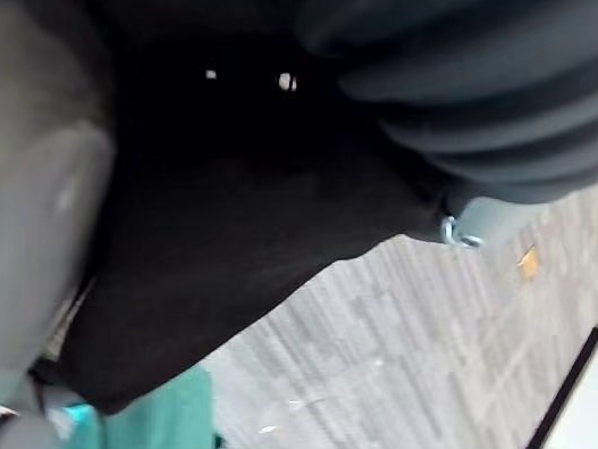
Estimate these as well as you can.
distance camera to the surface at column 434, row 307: 102.7 cm.
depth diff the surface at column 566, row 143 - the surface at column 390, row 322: -90.0 cm.
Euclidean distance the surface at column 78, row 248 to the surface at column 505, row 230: 9.3 cm.
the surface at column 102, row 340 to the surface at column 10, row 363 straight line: 3.2 cm.
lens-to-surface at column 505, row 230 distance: 7.2 cm.
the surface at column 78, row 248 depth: 7.8 cm.
